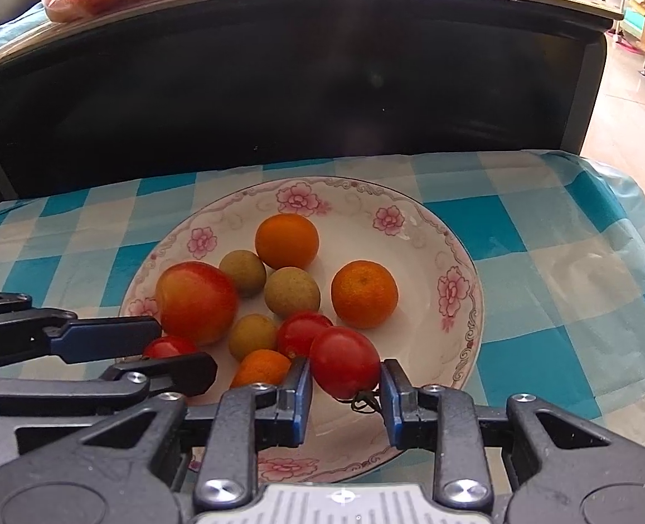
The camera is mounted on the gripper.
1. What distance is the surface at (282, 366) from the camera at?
About 0.163 metres.
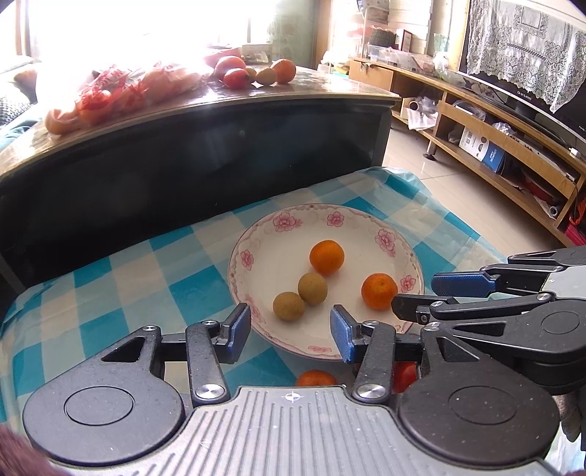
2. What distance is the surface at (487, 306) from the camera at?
About 0.099 metres.
